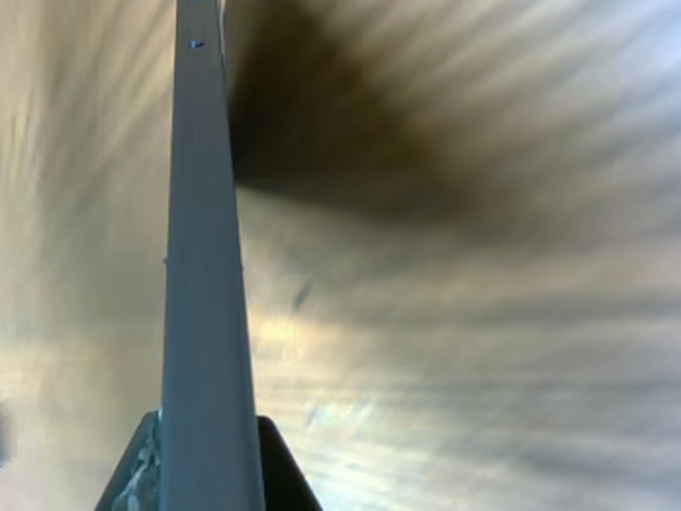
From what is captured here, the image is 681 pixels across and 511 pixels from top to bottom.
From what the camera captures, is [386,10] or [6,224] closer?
[386,10]

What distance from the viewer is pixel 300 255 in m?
0.175

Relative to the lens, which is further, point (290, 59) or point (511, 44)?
point (290, 59)

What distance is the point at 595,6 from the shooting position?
4.34 inches

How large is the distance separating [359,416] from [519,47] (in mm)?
101

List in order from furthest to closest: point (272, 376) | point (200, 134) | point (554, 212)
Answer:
point (272, 376)
point (554, 212)
point (200, 134)

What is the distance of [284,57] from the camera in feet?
0.526

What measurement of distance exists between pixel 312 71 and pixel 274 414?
107 millimetres

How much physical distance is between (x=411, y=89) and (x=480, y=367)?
61 mm

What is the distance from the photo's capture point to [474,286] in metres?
0.140

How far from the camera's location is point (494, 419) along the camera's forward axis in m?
0.146

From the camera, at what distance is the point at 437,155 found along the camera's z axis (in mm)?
138

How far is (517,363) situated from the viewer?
13.8 cm

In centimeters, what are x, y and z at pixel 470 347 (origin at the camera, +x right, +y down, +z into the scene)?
(2.7, 2.0, 14.5)

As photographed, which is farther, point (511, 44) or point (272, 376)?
point (272, 376)

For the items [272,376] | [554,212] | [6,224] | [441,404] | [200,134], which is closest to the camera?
[200,134]

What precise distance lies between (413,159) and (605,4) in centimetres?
4.7

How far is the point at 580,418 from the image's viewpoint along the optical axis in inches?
5.21

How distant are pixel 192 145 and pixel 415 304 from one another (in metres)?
0.071

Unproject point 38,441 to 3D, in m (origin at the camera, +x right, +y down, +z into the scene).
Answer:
(-0.202, 0.126, 0.406)

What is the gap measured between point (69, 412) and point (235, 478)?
1.053ft

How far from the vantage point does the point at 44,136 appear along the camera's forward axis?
28.1 centimetres

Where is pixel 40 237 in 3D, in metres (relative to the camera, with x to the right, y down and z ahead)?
(-0.159, -0.009, 0.316)
